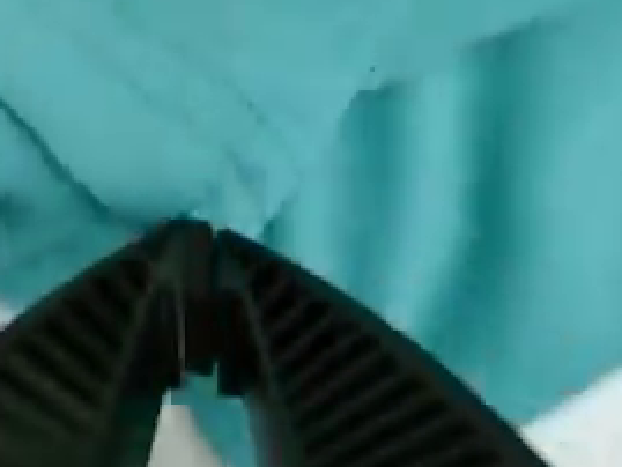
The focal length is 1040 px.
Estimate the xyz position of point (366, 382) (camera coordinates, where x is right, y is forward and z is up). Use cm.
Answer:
(0.5, 10.5, -1.4)

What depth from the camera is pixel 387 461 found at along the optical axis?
0.095 m

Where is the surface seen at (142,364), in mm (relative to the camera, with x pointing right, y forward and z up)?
(-18, 110, -13)

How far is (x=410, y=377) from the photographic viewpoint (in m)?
0.104

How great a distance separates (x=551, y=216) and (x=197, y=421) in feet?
0.285

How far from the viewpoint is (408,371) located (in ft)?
0.346

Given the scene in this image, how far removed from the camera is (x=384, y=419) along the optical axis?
0.328 ft

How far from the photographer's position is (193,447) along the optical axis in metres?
0.227

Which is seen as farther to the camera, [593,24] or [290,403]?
[593,24]

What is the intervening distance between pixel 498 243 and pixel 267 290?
0.077 m

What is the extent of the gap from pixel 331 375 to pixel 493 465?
1.9 centimetres

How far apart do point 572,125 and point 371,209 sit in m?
0.037

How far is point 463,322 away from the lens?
19.2 cm

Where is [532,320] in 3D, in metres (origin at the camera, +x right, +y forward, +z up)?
(0.039, 0.189, -0.015)

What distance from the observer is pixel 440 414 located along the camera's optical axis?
0.099 m

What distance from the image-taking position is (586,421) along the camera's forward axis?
8.77 inches

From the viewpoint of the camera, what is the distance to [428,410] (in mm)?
100
